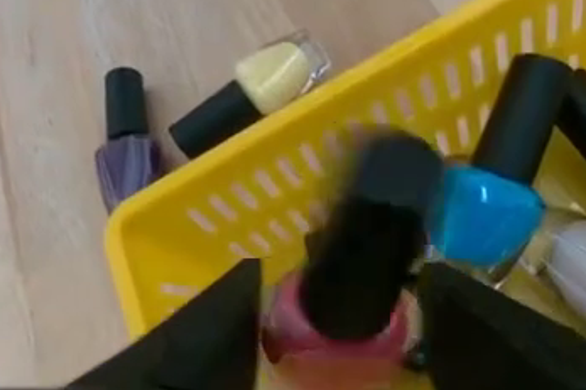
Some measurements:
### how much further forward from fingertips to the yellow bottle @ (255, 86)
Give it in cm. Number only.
9.5

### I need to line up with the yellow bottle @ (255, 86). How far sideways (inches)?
0.8 to the left

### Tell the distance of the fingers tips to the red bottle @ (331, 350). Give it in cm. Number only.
2.0

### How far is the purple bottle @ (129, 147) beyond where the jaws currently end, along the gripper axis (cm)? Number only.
9.6

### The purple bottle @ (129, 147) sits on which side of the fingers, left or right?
left

